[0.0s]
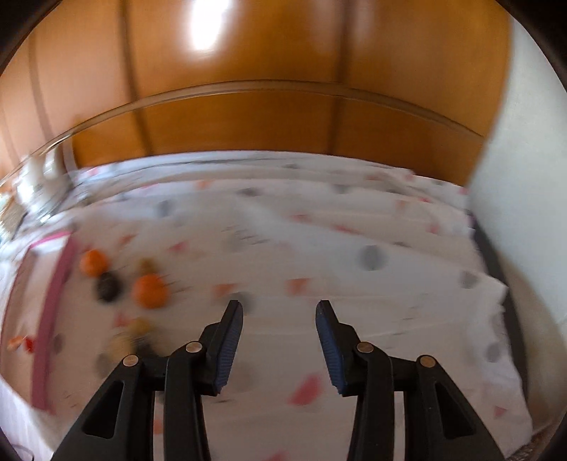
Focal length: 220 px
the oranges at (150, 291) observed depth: 202 mm
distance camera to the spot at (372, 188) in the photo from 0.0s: 354 mm
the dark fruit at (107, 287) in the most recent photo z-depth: 206 mm
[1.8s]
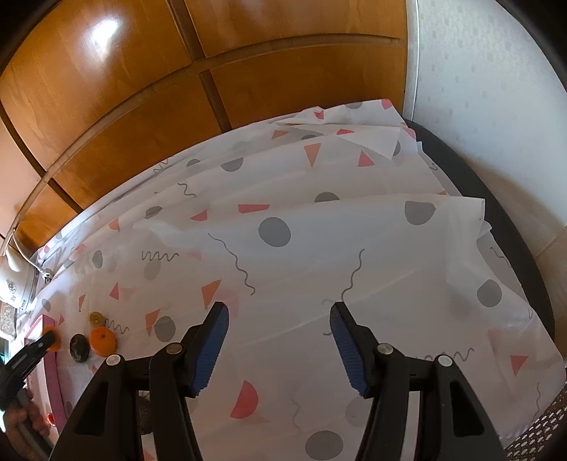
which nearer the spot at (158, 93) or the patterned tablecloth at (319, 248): the patterned tablecloth at (319, 248)
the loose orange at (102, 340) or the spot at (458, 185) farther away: the spot at (458, 185)
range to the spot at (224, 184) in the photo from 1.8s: 263 mm
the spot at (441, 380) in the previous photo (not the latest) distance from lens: 48 mm
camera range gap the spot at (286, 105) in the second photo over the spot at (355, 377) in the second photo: 249 mm
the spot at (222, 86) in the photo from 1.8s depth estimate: 265 mm
